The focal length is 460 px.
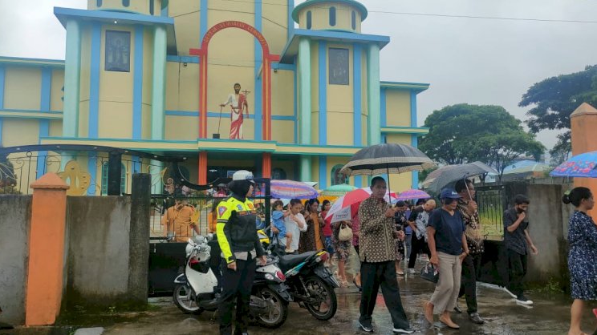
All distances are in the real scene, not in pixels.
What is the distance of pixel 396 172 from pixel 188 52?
21.8m

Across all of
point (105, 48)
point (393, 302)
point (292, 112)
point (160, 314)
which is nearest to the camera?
point (393, 302)

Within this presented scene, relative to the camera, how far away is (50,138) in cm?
1956

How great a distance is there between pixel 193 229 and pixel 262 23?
22639 millimetres

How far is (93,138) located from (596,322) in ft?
65.0

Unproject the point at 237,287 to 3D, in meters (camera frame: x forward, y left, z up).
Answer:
(4.98, 0.66, -1.31)

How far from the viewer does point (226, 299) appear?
4943mm

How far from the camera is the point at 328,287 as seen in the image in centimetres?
579

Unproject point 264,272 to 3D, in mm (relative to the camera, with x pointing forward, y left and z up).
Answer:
(5592, 417, -1291)

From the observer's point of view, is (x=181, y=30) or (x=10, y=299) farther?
(x=181, y=30)

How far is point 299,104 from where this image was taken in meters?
24.4

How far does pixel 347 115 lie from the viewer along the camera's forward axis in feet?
81.0

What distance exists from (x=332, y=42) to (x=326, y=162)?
651cm

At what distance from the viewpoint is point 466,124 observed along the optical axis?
4191 centimetres

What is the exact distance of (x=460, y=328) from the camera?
217 inches

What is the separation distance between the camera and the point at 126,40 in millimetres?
22225

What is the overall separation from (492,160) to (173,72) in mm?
29279

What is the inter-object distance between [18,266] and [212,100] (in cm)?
2030

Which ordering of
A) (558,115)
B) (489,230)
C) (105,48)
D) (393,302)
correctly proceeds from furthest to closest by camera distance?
(558,115), (105,48), (489,230), (393,302)

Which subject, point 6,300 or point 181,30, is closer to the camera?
point 6,300

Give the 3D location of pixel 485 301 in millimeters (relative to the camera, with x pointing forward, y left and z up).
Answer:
(7042, -2872, -2069)

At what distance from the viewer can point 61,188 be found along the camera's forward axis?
19.6ft

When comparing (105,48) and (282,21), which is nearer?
(105,48)
